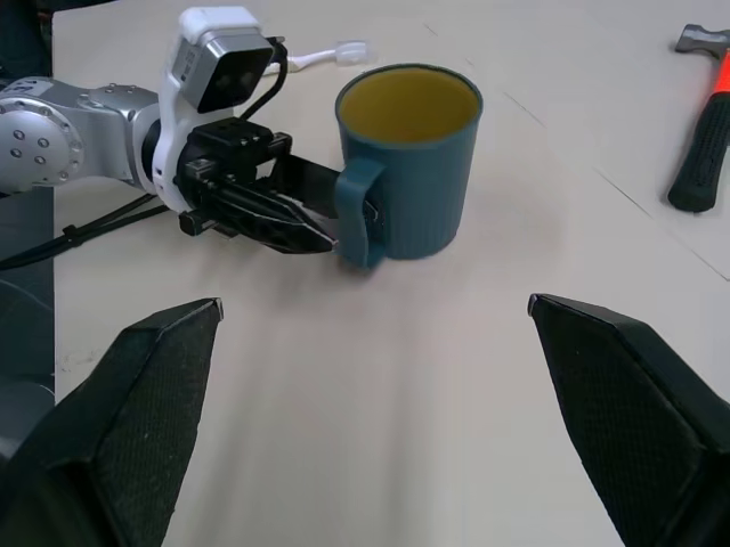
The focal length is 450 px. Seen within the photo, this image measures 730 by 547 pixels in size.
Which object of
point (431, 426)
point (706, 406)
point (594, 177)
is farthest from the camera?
point (594, 177)

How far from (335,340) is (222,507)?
10.2 centimetres

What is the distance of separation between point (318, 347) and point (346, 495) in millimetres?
81

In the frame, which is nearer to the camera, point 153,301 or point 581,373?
point 581,373

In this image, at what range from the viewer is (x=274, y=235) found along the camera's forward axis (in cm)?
22.1

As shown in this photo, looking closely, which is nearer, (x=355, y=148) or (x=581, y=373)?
(x=581, y=373)

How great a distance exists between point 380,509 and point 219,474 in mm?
82

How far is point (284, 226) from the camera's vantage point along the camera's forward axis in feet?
0.708

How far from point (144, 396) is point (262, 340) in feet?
0.667

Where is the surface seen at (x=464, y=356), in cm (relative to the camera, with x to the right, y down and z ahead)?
(5.9, 4.6, 24.7)

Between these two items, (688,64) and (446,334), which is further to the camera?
(688,64)

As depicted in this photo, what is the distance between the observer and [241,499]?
0.215 meters

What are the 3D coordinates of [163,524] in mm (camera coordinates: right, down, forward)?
(-31, 40, 70)

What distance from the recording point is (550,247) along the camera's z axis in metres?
0.288

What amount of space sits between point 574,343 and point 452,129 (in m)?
0.197

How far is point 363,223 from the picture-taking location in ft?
0.754

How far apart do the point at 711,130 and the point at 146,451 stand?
408mm

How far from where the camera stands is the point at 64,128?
248mm

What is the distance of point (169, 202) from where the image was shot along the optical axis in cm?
25.1

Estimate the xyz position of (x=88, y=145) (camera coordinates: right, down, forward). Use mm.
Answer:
(-157, -74, 259)

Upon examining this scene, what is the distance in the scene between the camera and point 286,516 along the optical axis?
0.209 metres

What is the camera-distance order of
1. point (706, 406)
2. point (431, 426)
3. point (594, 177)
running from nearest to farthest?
point (706, 406) < point (431, 426) < point (594, 177)

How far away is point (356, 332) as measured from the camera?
0.263 m
